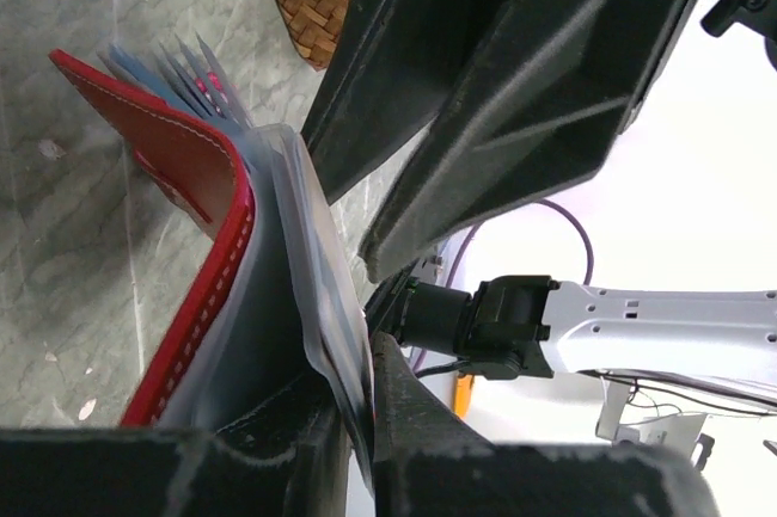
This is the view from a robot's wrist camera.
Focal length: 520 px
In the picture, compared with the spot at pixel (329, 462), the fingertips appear higher.
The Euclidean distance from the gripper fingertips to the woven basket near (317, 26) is 17.3 cm.
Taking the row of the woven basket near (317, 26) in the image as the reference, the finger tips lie below it.
